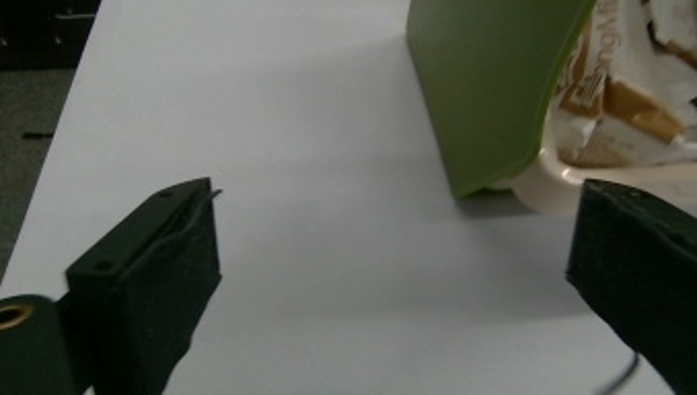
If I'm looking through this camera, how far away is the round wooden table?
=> This photo doesn't show any round wooden table.
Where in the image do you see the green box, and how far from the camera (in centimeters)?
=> (490,54), 14.9 centimeters
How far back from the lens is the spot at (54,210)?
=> Looks like 18.6 centimeters.
